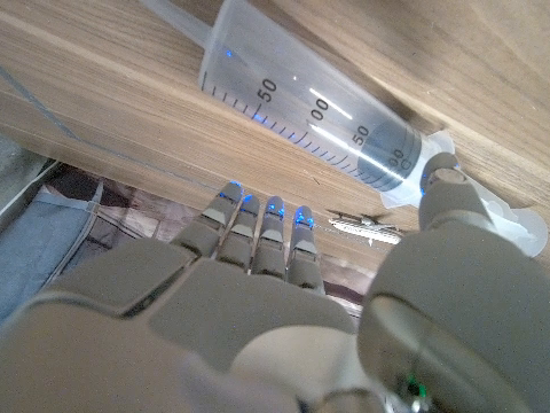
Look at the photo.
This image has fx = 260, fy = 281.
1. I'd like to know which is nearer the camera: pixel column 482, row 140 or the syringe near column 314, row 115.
The syringe near column 314, row 115.
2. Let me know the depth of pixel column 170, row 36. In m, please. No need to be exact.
About 0.19 metres.
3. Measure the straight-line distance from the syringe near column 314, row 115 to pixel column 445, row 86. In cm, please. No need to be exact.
About 8 centimetres.
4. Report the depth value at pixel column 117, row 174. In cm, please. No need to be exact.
About 63 centimetres.
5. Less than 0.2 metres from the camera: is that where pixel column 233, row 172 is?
No.
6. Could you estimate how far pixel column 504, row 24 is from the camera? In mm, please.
About 110 millimetres.
